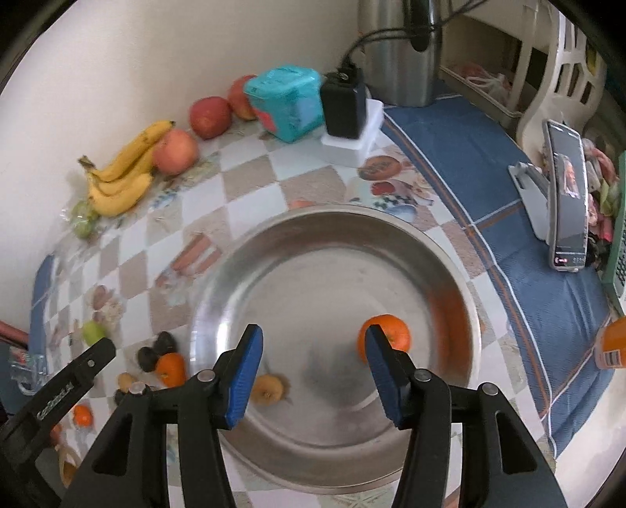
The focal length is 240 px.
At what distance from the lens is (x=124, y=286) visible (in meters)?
0.26

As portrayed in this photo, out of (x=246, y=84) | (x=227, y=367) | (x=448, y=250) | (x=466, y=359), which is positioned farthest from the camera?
(x=246, y=84)

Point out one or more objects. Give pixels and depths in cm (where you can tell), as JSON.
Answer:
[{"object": "orange", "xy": [387, 332]}, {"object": "charger", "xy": [344, 105], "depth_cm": 18.9}, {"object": "small yellow fruit", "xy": [268, 389], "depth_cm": 16.7}, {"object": "stand", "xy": [536, 207]}, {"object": "steel bowl", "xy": [337, 212], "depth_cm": 19.8}]

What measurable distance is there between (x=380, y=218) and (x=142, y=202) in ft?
1.19

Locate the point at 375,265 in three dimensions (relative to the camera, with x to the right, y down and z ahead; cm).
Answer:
(5.5, -0.2, 20.4)

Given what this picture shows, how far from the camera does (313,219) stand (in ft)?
0.67

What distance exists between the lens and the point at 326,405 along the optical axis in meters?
0.17

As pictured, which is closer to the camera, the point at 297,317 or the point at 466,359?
the point at 466,359

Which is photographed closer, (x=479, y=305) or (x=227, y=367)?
(x=227, y=367)

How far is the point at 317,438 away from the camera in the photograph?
0.16m

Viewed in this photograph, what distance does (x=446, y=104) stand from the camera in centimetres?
27.7

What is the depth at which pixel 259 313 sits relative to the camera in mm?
210

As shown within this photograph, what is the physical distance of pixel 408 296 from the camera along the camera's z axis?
18.9 centimetres

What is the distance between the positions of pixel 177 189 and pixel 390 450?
1.302 ft

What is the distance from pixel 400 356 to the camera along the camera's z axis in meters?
0.09

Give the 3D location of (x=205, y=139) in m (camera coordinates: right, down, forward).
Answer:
(-0.180, -0.220, 0.336)

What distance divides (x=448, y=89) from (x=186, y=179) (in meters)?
0.48

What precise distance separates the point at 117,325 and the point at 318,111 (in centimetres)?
39.3
